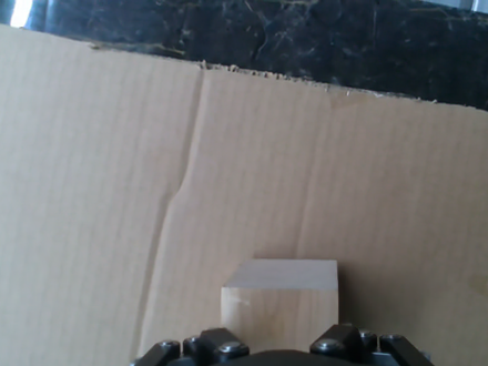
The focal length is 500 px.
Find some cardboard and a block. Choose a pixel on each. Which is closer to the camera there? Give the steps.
Cardboard: at (461, 211), depth ≈ 30.4 cm
Block: at (280, 300), depth ≈ 18.6 cm
Compare the depths: 18.6 < 30.4
Closer: block
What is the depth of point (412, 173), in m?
0.306
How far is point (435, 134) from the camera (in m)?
0.306
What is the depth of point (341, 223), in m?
0.308
